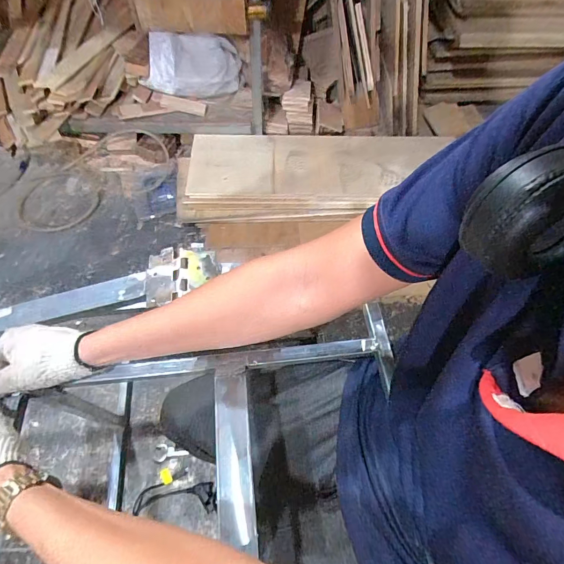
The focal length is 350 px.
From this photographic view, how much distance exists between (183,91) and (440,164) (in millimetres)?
939

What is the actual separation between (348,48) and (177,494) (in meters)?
1.185

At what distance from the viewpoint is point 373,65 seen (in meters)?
1.004

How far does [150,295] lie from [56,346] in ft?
0.374

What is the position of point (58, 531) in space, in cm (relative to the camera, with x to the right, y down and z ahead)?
(-16.9, 18.9, 27.3)

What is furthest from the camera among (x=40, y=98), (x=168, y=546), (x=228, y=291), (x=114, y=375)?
(x=40, y=98)

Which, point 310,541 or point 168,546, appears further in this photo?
point 310,541

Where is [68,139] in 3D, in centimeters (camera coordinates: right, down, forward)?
(-65.4, -44.0, 105.9)

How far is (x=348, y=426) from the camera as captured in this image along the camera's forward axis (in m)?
0.477

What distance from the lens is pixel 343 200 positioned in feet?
3.095

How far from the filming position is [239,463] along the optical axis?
0.383 meters

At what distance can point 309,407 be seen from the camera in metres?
0.513

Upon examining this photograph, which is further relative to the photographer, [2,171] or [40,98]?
[2,171]

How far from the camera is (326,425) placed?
0.496 m

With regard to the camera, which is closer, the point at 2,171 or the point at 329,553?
the point at 329,553

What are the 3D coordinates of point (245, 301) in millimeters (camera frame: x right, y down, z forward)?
(-38, 20, 365)

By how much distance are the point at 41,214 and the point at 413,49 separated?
114.0 cm

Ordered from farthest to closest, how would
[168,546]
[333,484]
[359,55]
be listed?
1. [359,55]
2. [333,484]
3. [168,546]

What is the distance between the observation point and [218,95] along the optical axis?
3.371 feet

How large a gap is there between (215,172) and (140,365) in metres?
0.661

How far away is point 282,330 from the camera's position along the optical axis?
0.375 metres

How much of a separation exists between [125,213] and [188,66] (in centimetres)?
43.4

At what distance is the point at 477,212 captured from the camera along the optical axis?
0.562 feet
